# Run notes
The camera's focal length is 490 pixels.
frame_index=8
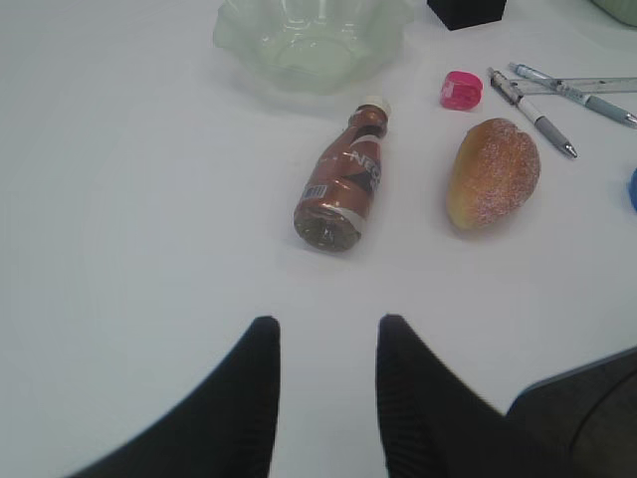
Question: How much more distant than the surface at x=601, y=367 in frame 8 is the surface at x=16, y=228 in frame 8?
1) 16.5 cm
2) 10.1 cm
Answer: 2) 10.1 cm

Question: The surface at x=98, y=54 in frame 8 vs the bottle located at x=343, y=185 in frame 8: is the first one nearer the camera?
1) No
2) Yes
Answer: 1) No

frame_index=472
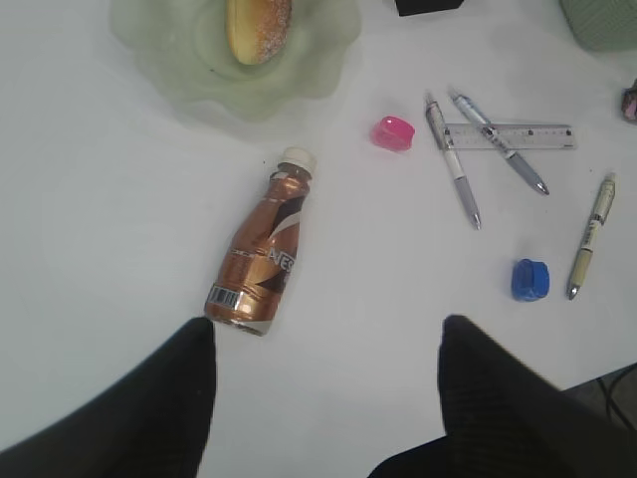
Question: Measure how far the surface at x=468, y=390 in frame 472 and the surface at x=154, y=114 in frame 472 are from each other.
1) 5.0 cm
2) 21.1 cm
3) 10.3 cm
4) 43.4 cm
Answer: 4) 43.4 cm

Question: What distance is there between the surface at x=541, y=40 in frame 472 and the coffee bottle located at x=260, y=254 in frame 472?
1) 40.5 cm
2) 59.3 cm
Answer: 1) 40.5 cm

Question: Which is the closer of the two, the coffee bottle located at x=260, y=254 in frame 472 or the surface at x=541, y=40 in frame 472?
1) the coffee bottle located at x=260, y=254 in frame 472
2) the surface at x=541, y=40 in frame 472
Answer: 1) the coffee bottle located at x=260, y=254 in frame 472

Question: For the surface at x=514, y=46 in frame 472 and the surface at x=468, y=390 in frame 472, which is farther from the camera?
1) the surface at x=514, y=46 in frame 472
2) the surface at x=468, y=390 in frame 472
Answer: 1) the surface at x=514, y=46 in frame 472

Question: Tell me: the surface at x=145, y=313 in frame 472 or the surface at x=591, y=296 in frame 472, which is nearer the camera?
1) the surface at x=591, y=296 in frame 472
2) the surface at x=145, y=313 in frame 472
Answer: 2) the surface at x=145, y=313 in frame 472

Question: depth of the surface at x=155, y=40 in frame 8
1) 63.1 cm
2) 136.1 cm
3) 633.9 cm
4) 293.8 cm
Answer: 1) 63.1 cm

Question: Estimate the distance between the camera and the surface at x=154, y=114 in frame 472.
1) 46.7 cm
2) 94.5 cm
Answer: 1) 46.7 cm

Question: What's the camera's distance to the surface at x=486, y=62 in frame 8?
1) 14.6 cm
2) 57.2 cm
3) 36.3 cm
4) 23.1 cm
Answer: 2) 57.2 cm

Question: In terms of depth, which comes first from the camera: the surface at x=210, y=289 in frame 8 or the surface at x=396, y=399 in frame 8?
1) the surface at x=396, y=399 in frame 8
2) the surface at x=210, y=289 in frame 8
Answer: 1) the surface at x=396, y=399 in frame 8

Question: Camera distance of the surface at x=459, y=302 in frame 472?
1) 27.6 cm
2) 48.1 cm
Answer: 2) 48.1 cm

